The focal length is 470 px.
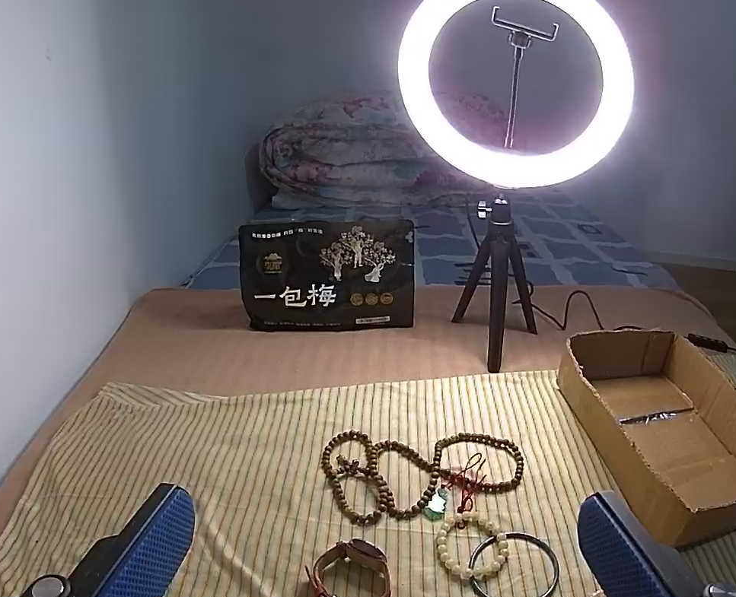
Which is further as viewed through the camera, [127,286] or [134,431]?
[127,286]

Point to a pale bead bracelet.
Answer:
(468,546)

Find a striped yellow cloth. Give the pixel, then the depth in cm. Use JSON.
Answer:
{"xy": [243, 457], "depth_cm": 42.4}

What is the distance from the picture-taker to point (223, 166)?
44.23 inches

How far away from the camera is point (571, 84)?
1.576m

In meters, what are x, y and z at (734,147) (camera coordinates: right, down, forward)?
(1.655, -0.765, 1.585)

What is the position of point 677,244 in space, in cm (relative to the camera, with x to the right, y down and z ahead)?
(142.2, -29.5, 182.7)

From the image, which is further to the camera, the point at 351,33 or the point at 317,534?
the point at 351,33

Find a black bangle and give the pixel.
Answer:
[515,569]

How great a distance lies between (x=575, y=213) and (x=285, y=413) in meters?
1.165

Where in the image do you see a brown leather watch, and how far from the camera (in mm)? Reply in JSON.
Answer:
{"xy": [350, 575], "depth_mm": 306}

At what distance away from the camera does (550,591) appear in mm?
274

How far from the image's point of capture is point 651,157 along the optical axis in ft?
5.524

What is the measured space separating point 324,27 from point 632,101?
1290 millimetres

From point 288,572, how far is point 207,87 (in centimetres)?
102.5

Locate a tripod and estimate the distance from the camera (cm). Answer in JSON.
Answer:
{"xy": [514, 84], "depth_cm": 47.0}

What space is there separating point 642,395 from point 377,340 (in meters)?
0.347

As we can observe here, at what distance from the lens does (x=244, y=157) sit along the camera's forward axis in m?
1.272

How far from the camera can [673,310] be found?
0.690 meters

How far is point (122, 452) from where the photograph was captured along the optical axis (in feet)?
1.379

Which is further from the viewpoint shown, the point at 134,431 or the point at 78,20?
the point at 78,20

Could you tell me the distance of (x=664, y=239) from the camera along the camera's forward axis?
182.7cm

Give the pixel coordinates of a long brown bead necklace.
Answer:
[418,472]
